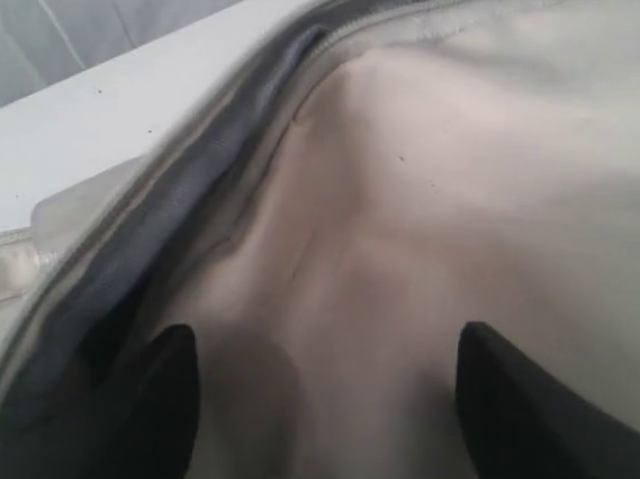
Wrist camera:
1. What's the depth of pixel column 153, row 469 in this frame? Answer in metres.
about 0.09 meters
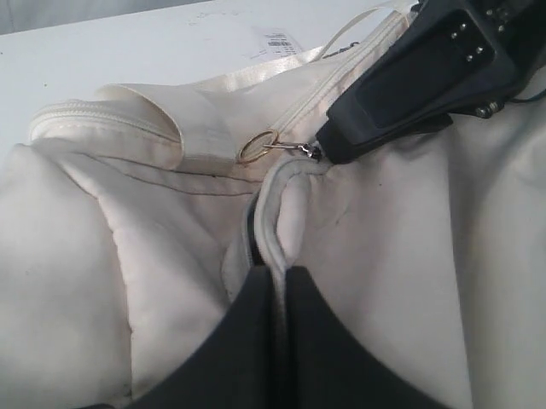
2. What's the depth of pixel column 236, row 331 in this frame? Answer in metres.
about 0.08 meters
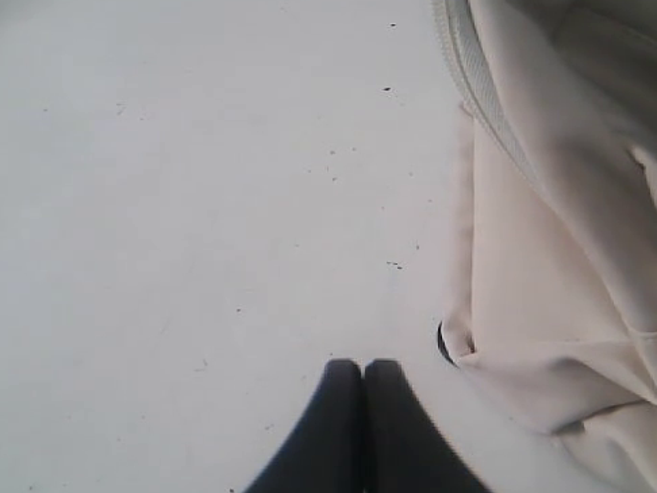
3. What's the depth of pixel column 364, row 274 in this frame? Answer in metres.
about 0.30 meters
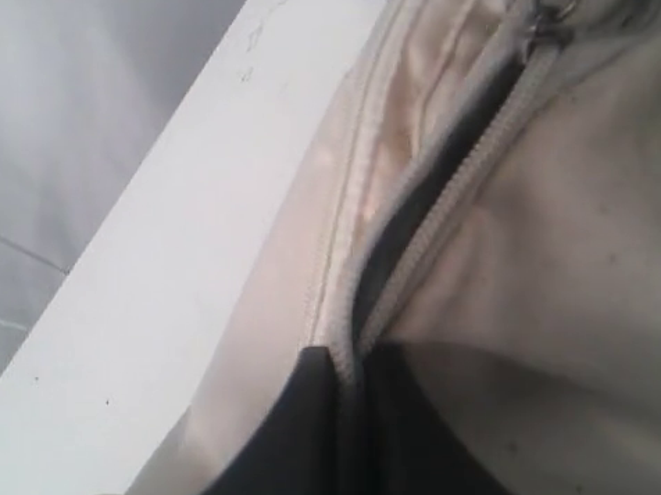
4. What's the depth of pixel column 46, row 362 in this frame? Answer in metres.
about 0.38 meters
